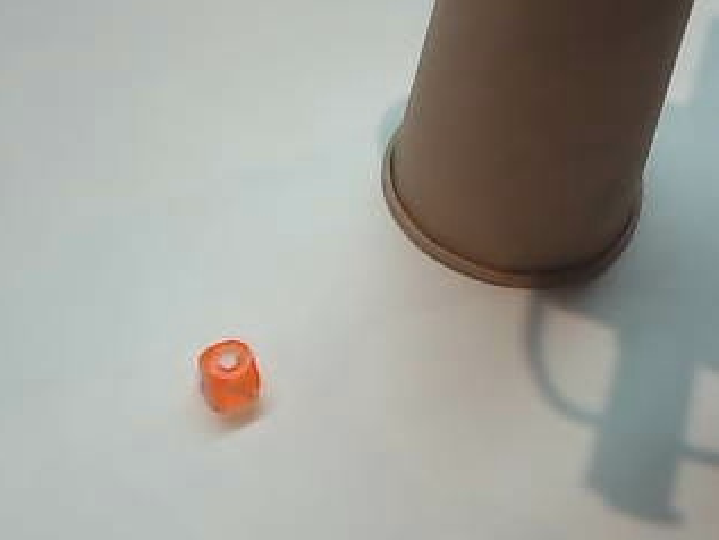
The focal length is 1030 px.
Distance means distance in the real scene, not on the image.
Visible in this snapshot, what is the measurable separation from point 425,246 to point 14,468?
115 millimetres

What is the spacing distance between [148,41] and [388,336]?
0.127 m

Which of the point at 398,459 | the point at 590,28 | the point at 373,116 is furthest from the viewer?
the point at 373,116

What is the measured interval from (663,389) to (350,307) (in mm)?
80

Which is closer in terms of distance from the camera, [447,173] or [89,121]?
[447,173]

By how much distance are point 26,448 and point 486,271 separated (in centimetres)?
12.1

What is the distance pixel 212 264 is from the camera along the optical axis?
0.266 meters

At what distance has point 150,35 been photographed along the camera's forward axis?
0.318 meters

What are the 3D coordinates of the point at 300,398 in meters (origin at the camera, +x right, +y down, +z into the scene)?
(-0.014, 0.030, 0.243)

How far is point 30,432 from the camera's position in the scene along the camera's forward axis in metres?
0.233

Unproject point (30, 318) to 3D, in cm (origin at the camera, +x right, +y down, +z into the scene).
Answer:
(-8.0, 1.2, 25.1)

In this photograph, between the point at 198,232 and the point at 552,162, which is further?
the point at 198,232

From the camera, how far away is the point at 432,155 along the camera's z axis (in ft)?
0.848

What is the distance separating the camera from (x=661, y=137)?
30.8cm

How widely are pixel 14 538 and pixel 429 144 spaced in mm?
132

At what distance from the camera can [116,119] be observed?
0.294 metres

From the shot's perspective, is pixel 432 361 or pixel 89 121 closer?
pixel 432 361

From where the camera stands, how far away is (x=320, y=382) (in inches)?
9.70

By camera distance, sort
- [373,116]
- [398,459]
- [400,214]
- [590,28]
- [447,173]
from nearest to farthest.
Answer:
[590,28] → [398,459] → [447,173] → [400,214] → [373,116]

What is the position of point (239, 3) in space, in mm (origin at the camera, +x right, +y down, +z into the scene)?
(-38, -85, 330)

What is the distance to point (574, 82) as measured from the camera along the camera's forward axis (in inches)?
8.83

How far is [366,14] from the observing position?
13.06 inches

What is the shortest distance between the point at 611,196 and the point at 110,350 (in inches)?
5.09
